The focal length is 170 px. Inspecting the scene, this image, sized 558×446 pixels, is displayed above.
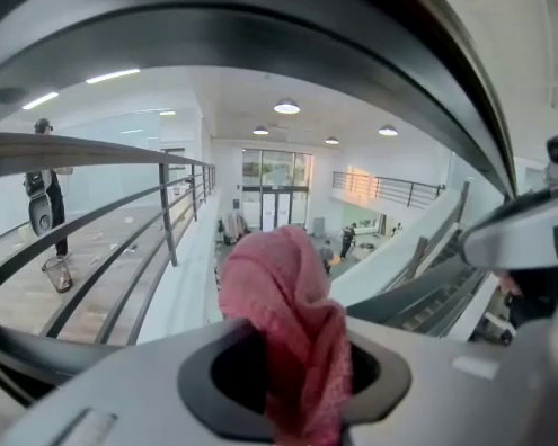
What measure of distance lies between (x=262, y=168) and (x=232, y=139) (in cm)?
187.3

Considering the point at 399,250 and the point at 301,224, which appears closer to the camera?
the point at 399,250

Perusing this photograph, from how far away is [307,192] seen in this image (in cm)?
885.8

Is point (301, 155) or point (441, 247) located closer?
point (441, 247)

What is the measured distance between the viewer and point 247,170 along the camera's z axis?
7.546 m

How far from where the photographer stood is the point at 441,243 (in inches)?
123.96

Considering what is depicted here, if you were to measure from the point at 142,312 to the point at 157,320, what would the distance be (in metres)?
0.154

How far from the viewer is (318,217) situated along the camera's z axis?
924.0cm

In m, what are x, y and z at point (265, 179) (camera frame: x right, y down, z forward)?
(-0.651, -2.079, 7.984)

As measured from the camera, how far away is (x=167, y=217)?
1153 millimetres

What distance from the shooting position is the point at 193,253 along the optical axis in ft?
4.926

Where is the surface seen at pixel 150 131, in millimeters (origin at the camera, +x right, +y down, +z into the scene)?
(-3069, -2205, 3264)

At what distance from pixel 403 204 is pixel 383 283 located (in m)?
3.669

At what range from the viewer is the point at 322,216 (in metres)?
9.311

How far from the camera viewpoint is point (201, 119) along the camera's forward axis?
3.520 metres

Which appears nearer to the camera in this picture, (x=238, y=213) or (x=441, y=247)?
(x=441, y=247)

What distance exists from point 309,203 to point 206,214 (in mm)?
6723

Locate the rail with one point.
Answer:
(262, 28)
